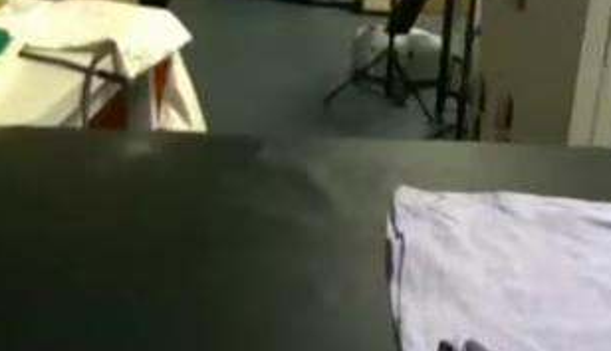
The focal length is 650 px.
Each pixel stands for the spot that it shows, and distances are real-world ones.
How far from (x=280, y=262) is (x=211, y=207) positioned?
0.278ft

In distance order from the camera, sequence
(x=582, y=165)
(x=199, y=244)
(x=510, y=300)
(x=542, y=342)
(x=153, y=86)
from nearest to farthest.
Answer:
(x=542, y=342) < (x=510, y=300) < (x=199, y=244) < (x=582, y=165) < (x=153, y=86)

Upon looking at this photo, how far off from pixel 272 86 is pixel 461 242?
330.5 centimetres

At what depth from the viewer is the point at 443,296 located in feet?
1.123

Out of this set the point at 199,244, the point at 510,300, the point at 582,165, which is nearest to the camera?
the point at 510,300

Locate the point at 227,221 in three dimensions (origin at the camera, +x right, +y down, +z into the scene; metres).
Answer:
(-0.047, 0.029, 0.429)

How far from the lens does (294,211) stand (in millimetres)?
441

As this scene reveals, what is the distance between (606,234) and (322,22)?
5.059 m

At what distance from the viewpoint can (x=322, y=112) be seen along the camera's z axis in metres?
3.286

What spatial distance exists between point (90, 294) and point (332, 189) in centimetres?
18.0

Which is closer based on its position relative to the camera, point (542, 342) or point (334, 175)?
point (542, 342)

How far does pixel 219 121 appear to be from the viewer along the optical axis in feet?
10.158

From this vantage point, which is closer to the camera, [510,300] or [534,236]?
[510,300]

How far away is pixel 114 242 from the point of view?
0.402m

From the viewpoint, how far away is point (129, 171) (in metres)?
0.496

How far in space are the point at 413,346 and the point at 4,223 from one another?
0.262 meters

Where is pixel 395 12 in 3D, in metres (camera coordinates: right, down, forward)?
(0.518, -0.916, 3.710)

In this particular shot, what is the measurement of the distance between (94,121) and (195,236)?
0.784 metres

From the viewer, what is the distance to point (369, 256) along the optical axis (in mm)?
386

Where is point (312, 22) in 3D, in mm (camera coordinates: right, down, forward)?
(77, -1194, 5290)

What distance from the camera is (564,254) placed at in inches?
15.06

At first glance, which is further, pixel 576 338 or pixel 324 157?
pixel 324 157

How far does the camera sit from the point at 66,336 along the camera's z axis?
1.057ft
